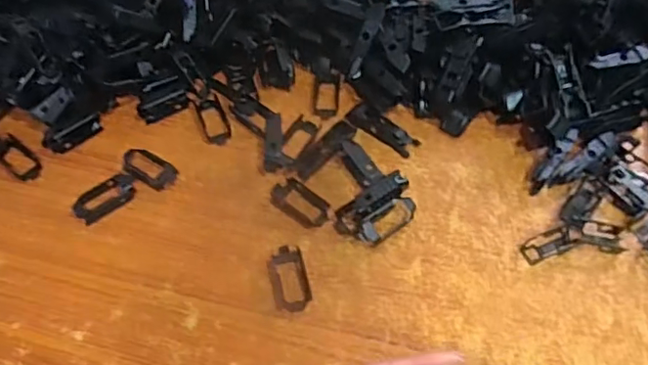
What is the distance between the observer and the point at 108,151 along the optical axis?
470 mm

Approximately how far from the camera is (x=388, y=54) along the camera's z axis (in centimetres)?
48.0

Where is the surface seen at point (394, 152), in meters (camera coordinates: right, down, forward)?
(0.059, -0.025, 0.473)

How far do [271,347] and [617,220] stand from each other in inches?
10.81

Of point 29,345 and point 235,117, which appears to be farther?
point 235,117

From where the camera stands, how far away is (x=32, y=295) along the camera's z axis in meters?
0.391

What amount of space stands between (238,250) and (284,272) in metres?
0.040

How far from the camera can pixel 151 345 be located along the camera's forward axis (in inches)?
14.59

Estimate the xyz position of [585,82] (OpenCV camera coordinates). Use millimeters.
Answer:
(227, -86, 497)

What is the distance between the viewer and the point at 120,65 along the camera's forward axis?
18.30 inches

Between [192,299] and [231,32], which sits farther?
[231,32]

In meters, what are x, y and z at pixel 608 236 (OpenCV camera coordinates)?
(0.211, 0.040, 0.422)

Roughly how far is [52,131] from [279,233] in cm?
21.2

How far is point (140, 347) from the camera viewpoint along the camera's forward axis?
1.211 ft

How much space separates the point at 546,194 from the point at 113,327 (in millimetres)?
342

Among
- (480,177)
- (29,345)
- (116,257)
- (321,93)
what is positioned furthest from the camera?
(321,93)

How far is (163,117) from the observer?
49.4 cm

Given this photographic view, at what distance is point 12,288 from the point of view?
39.4 cm

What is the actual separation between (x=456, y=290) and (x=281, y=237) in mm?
133

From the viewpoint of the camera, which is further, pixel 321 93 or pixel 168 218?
pixel 321 93

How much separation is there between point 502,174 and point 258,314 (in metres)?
0.228

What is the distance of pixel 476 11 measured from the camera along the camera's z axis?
0.477 meters

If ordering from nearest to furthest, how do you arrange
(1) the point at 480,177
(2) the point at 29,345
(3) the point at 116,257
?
(2) the point at 29,345 < (3) the point at 116,257 < (1) the point at 480,177
